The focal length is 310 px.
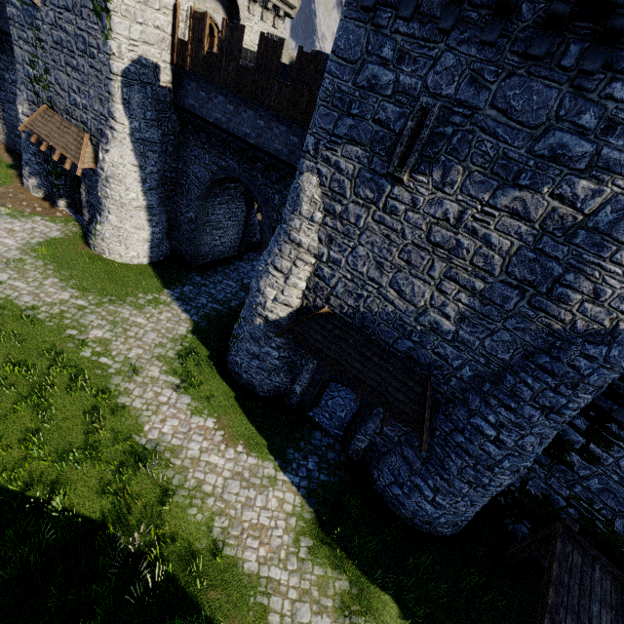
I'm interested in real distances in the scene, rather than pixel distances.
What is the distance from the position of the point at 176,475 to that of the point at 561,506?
1300 cm

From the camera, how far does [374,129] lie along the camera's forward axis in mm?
8414

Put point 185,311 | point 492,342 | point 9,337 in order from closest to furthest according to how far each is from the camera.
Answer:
1. point 492,342
2. point 9,337
3. point 185,311

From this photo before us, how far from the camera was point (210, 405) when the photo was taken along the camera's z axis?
12672 millimetres

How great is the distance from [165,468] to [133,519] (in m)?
1.56

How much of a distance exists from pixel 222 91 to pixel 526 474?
64.6 ft

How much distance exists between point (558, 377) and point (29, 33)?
88.1 feet

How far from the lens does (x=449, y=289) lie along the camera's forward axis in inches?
344

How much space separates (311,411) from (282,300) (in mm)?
5492

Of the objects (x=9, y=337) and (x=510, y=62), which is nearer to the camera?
(x=510, y=62)

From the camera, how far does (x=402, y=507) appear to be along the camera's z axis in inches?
431

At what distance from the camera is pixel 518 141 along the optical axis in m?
6.90

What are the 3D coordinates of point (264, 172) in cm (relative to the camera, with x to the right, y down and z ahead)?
(-221, -653, 1456)

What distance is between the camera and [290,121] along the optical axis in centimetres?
1265

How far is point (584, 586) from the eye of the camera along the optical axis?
813cm

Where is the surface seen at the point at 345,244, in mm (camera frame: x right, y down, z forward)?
(1083, -2182, 10047)

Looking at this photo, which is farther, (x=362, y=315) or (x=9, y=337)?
(x=9, y=337)

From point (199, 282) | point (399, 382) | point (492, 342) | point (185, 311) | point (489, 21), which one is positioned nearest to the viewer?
point (489, 21)

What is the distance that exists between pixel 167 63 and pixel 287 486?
1906cm

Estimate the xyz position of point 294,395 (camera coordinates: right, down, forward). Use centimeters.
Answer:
(-74, 364, 1362)

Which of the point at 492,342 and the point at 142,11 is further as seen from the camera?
the point at 142,11

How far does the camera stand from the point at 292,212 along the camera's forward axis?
1043 cm

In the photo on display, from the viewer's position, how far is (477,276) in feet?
27.1
